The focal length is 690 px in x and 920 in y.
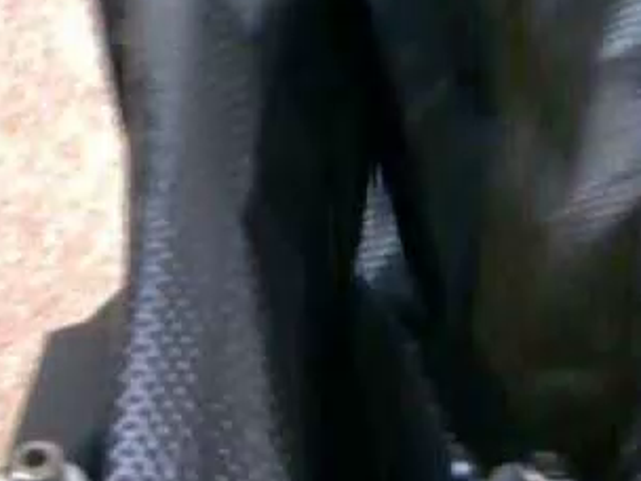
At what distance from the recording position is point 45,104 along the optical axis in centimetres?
39.4

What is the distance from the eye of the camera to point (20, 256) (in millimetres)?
354

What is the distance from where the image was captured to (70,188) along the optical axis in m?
0.379

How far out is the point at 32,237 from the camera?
0.360 metres

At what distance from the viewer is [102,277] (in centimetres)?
36.4

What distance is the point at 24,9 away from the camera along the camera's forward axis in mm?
415

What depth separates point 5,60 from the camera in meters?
0.397
